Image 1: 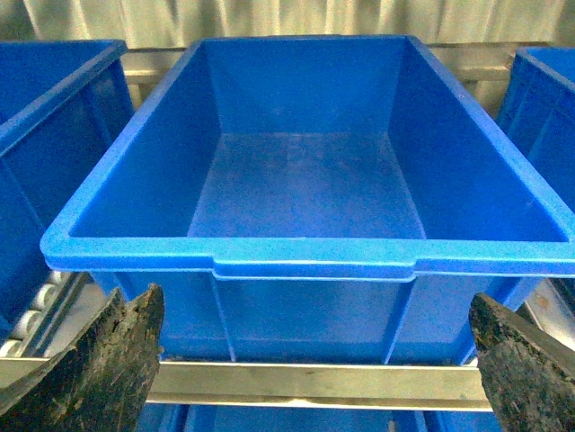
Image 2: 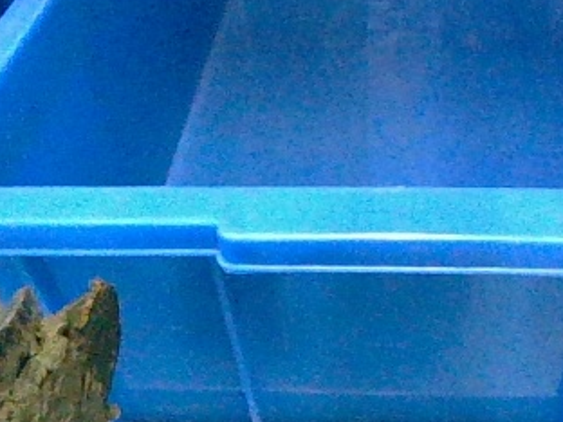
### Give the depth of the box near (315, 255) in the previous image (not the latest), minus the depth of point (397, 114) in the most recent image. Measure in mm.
-303 mm

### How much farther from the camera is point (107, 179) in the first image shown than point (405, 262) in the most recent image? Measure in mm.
73 mm

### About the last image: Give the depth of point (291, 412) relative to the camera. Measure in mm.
320 mm

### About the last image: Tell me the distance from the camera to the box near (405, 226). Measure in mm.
200 mm

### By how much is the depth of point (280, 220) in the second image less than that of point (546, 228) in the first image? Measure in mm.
34 mm

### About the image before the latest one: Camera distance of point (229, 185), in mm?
559 mm

